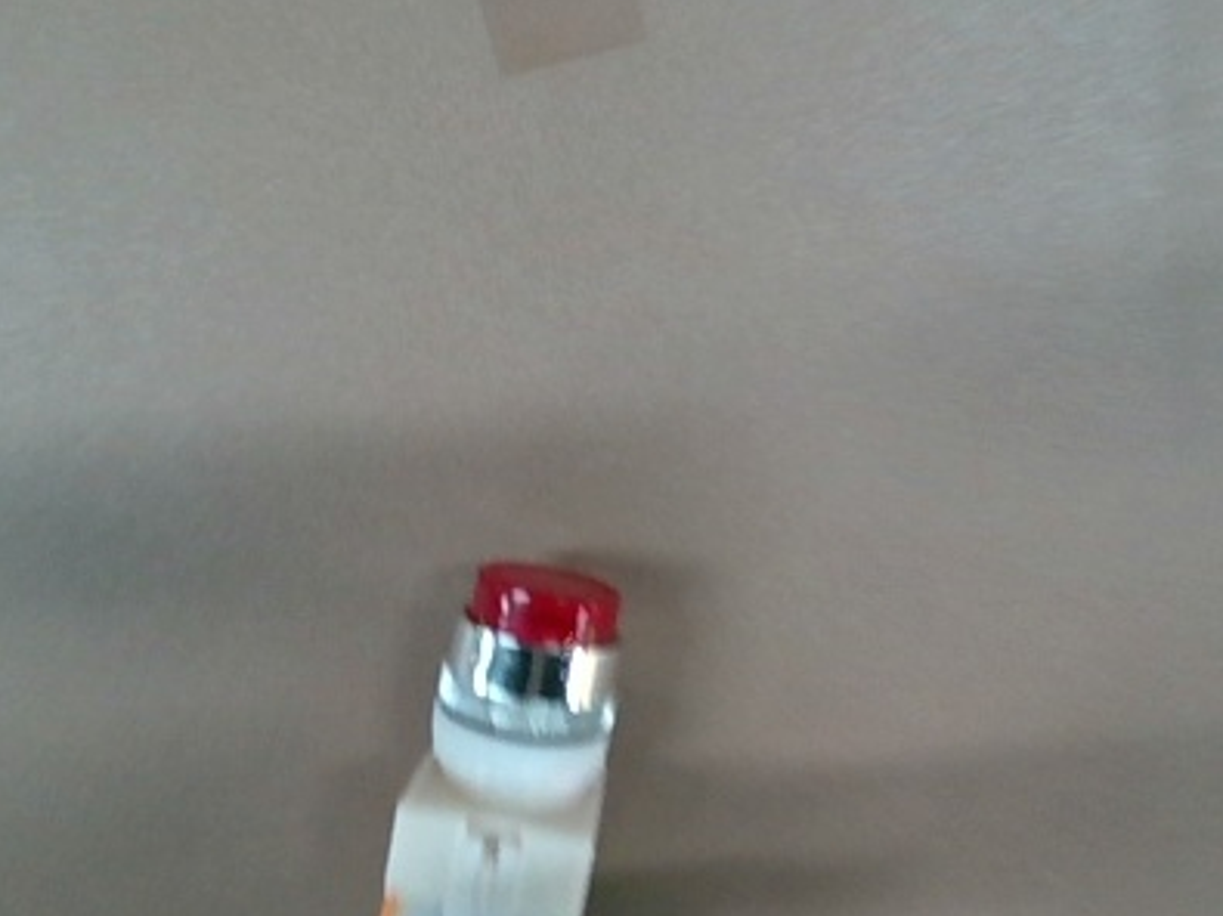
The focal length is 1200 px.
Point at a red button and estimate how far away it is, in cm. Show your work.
Pixel: (540, 604)
Endpoints: (473, 597), (617, 615)
Size in the image = √((617 − 473)² + (615 − 597)²) = 145 px
True size ≈ 2.2 cm
Distance = focal length × true size / size in the image = 1200 × 2.2 / 145 = 18.2 cm
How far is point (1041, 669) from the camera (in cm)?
20.4
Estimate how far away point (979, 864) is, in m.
0.213
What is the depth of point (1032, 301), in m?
0.190
